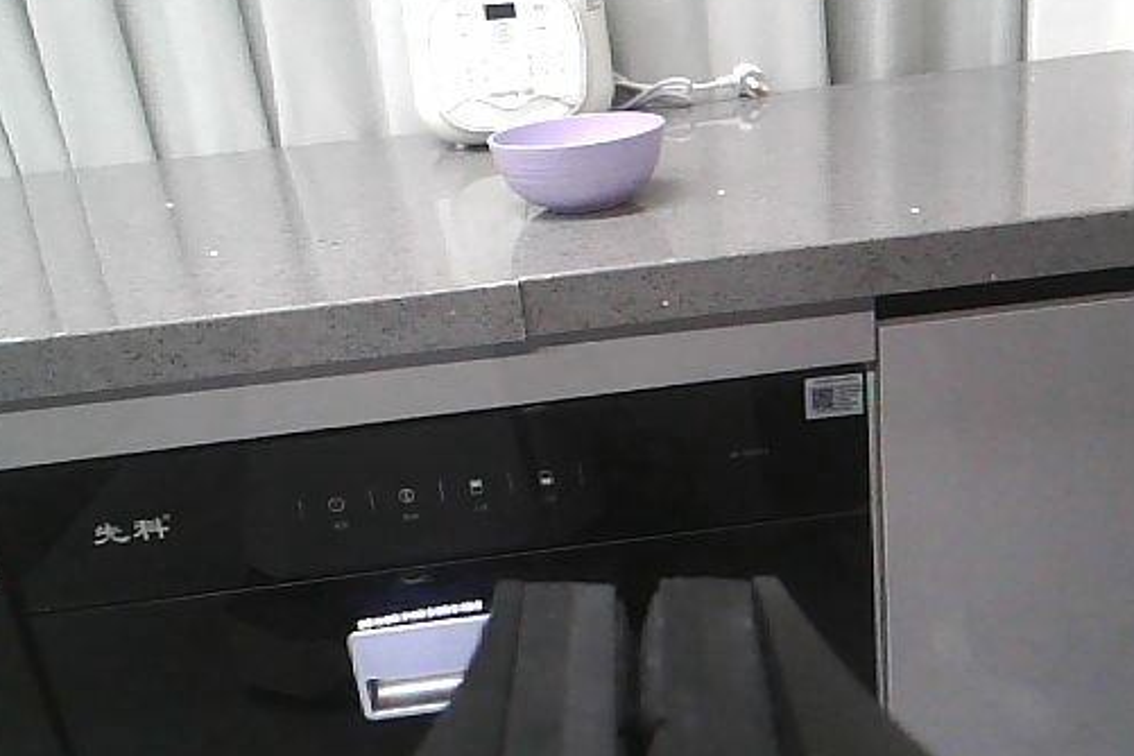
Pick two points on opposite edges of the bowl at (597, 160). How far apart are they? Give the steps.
Physical size ≈ 11.6 cm
Opposite edges: (503, 176), (660, 150)
Size in the image = √((660 - 503)² + (176 - 150)²) = 159 px
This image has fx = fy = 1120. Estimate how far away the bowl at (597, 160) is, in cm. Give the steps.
Depth = focal length · physical size / size in the image = 1120 · 11.6 / 159 = 81.7 cm
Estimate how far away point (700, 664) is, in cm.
9.6
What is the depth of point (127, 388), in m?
0.71
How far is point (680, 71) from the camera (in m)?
1.29
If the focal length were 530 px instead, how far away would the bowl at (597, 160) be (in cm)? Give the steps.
Depth = focal length · physical size / size in the image = 530 · 11.6 / 159 = 38.7 cm
